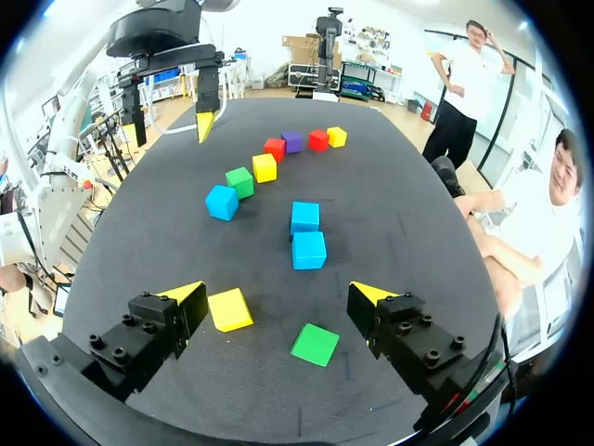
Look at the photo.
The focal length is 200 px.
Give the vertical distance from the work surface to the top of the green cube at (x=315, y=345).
30 mm.
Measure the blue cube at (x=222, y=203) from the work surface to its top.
29 mm.
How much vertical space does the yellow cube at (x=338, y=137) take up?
29 mm.
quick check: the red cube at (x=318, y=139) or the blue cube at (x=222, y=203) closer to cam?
The blue cube.
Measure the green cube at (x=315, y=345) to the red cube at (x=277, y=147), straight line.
280 mm.
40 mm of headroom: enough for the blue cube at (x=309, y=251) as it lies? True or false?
True.
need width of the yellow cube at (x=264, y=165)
32 mm.
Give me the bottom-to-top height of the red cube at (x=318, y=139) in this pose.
29 mm.
